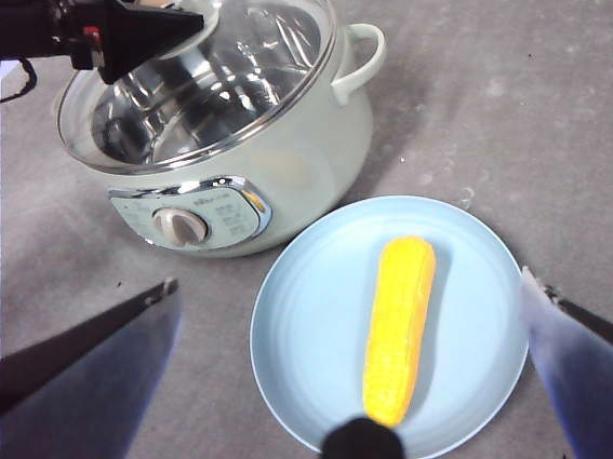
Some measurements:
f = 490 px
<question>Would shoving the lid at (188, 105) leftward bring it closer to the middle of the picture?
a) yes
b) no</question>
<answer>b</answer>
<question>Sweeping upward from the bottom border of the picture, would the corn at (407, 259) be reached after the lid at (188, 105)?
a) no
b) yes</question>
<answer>a</answer>
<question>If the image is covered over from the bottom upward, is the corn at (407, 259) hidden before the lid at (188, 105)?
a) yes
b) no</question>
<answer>a</answer>
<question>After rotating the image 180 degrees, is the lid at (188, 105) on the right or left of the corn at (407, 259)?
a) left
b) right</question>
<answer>b</answer>
